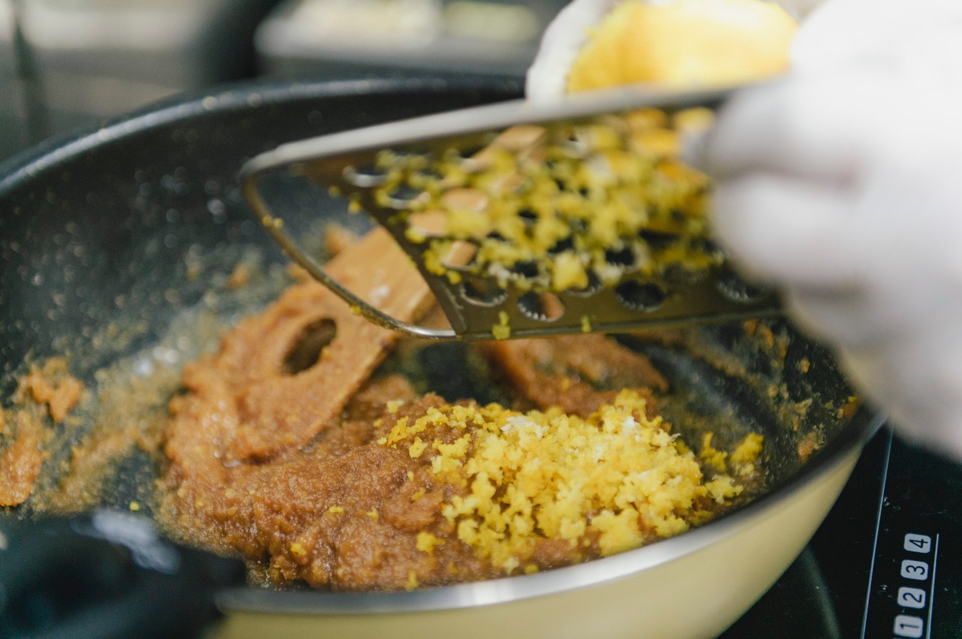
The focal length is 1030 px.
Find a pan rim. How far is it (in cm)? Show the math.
Position in the image: (566, 574)
Edges: (219, 607), (878, 429)
Size in pixels = sqrt((878 - 219)^2 + (607 - 429)^2) = 683 px
True size ≈ 16.7 cm
Distance = focal length * true size / size in pixels = 1030 * 16.7 / 683 = 25.2 cm
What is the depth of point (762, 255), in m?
0.265
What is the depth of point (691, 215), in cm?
29.9
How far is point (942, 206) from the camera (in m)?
0.246
